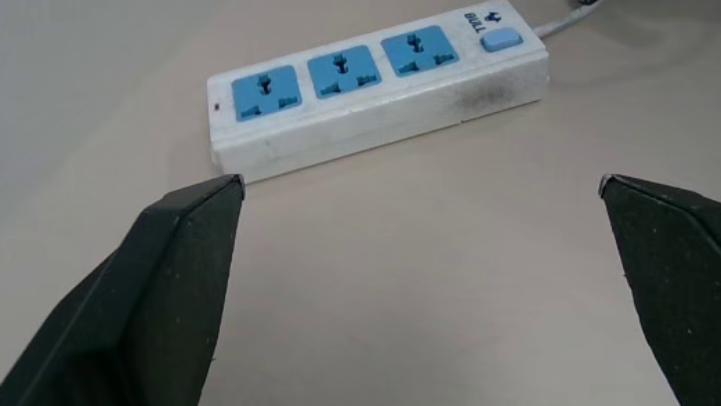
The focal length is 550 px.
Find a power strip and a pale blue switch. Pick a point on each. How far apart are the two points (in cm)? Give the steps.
Power strip: at (308, 108), depth ~ 27.2 cm
Pale blue switch: at (499, 39), depth ~ 27.9 cm
Offset across the image ~ 10.3 cm
Depth offset = 27.9 - 27.2 = 0.7 cm
Straight-line distance = sqrt(offset across the image**2 + depth offset**2) = sqrt(10.3**2 + 0.7**2) = 10.3 cm
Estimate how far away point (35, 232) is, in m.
0.28
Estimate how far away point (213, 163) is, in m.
0.29
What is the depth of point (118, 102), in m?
0.34
